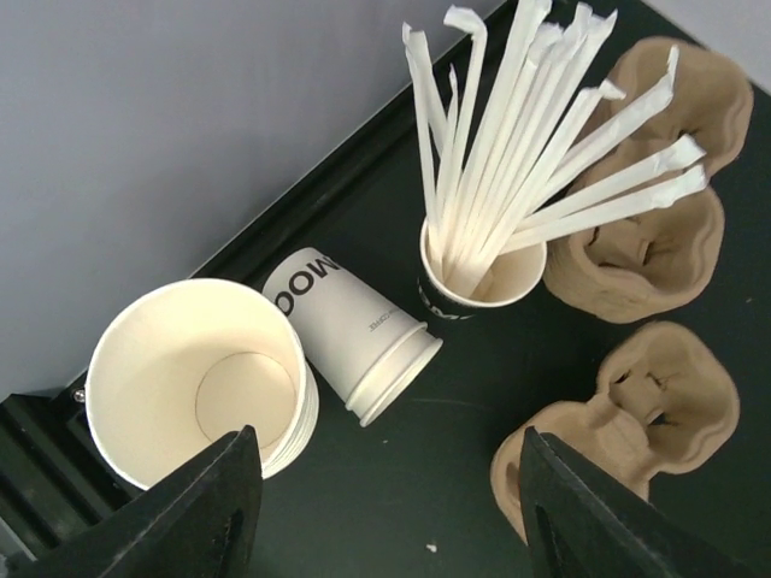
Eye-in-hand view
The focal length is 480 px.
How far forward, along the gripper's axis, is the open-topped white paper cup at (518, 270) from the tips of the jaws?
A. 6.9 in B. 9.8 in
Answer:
B. 9.8 in
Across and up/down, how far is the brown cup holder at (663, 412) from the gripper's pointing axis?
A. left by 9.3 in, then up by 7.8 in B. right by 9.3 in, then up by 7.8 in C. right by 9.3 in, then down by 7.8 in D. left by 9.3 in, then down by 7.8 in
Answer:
C. right by 9.3 in, then down by 7.8 in
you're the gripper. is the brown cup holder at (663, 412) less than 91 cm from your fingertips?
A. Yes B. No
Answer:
A. Yes
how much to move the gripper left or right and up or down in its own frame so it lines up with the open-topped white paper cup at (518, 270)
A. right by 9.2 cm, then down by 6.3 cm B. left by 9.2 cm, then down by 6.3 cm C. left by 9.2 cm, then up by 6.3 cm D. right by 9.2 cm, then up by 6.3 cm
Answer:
A. right by 9.2 cm, then down by 6.3 cm
